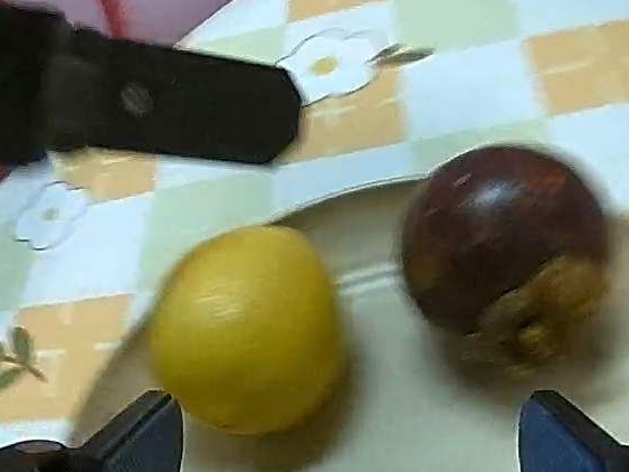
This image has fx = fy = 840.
What depth does the camera see the dark purple fruit near [503, 234] at? Give it in centimetres. Round it.
20 cm
The dark purple fruit near [503, 234] width? Give it in centimetres. Round it.
5 cm
For this image, determine the depth of the yellow fruit near [241, 334]. Give it in centimetres. Round it.
21 cm
Could you tell me the width of the yellow fruit near [241, 334]? Give it in centimetres. Round it.
5 cm
